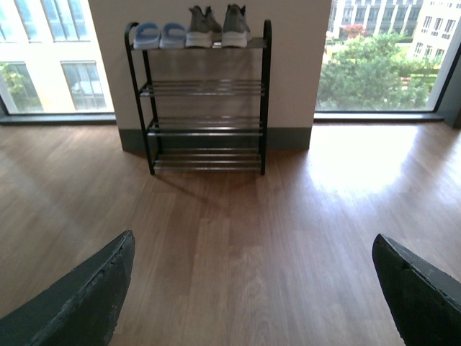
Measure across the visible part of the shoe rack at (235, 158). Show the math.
Real size ≈ 52.6 cm
Edge pixels: (135, 97), (268, 97)
Size in the image = 268 - 135 = 133 px
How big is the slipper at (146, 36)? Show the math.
Real size ≈ 9.4 cm
Edge pixels: (145, 49), (149, 22)
Size in the image = √((149 - 145)² + (49 - 22)²) = 27 px
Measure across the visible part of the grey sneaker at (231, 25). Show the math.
Real size ≈ 8.0 cm
Edge pixels: (223, 25), (246, 25)
Size in the image = 246 - 223 = 23 px
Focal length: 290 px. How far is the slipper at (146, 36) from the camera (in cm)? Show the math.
Depth = focal length × real size / size in the image = 290 × 9.4 / 27 = 101.0 cm
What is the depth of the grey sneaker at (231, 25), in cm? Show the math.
Depth = focal length × real size / size in the image = 290 × 8.0 / 23 = 100.9 cm
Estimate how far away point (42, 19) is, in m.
1.43
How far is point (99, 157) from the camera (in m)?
1.36
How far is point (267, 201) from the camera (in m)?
1.08
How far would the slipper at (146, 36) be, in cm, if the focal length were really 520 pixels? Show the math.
Depth = focal length × real size / size in the image = 520 × 9.4 / 27 = 181.0 cm
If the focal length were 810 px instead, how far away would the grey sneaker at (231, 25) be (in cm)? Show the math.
Depth = focal length × real size / size in the image = 810 × 8.0 / 23 = 281.7 cm
